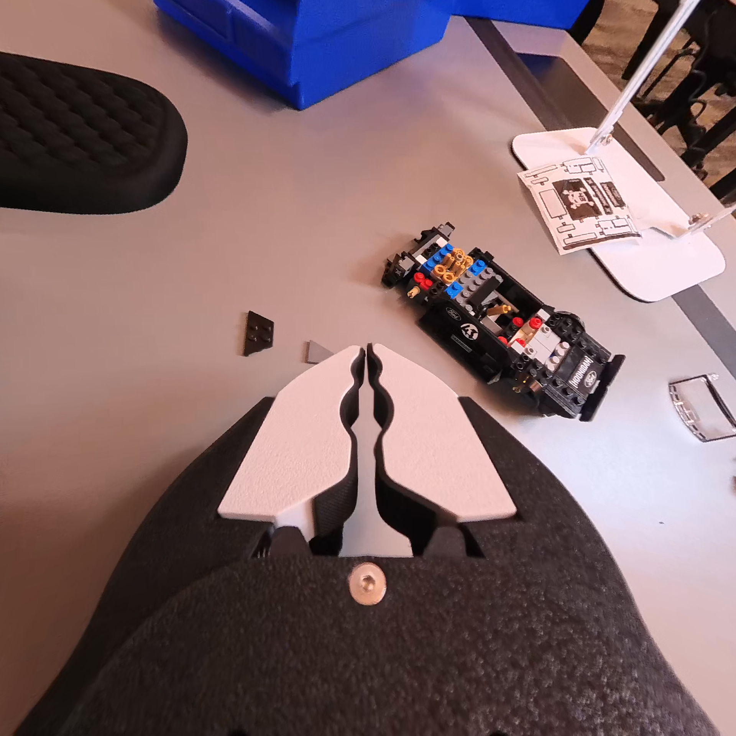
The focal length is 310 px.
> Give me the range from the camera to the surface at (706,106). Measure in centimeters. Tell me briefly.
About 202.1 cm.
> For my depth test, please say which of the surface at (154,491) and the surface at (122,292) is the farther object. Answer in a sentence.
The surface at (122,292) is more distant.
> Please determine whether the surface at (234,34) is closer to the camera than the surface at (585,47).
yes
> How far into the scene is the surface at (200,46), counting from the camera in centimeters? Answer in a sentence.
It's about 29.1 cm away.
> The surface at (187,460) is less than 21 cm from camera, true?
yes
